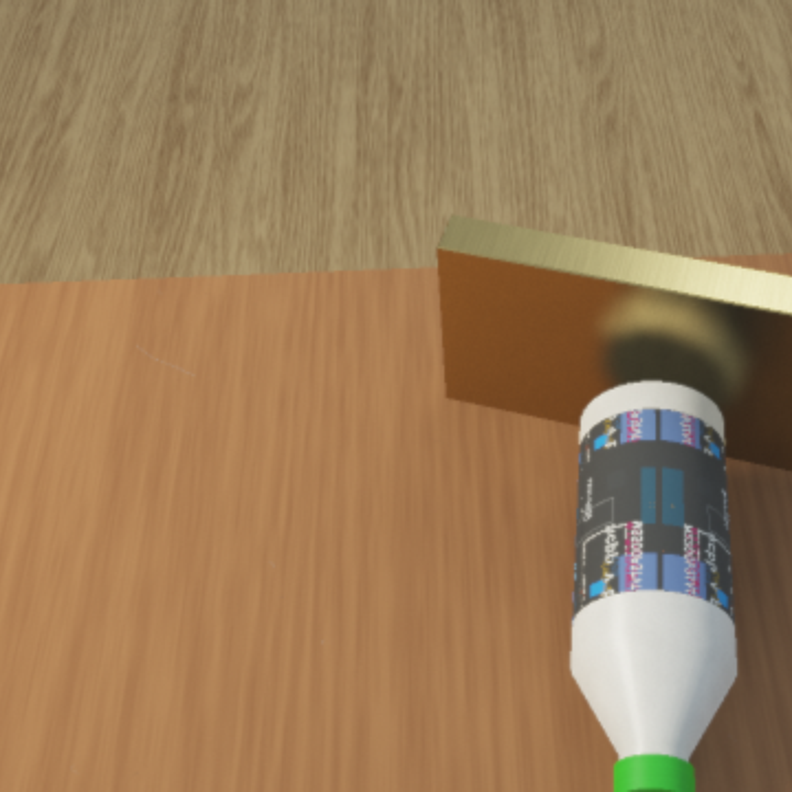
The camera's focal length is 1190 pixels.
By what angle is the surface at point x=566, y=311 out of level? Around 90 degrees.
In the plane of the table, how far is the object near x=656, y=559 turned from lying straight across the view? Around 83 degrees.
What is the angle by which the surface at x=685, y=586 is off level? Around 17 degrees.
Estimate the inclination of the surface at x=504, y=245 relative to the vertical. Around 90 degrees.
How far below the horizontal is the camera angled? Around 51 degrees.
